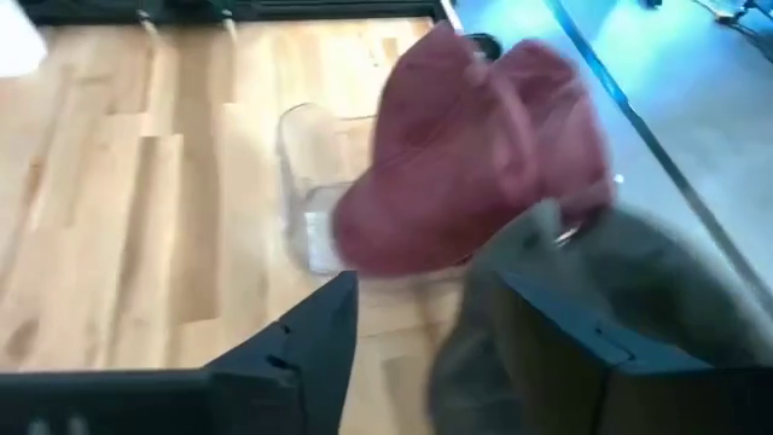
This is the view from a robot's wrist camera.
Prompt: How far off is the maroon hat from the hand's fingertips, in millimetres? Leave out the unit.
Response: 199

